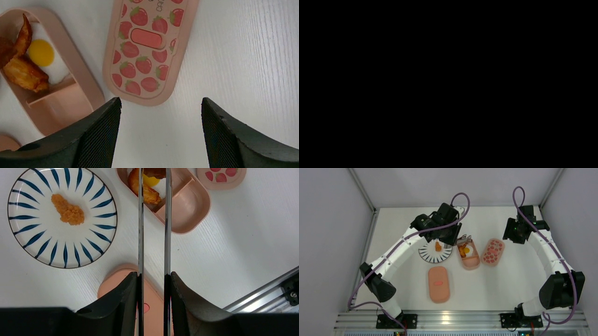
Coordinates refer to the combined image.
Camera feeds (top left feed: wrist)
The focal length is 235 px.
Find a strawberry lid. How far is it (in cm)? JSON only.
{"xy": [151, 30], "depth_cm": 29.5}
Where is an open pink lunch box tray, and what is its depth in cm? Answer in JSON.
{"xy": [63, 101], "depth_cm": 35.7}
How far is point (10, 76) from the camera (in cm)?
32.2
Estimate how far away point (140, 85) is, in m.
0.320
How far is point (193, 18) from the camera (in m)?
0.284
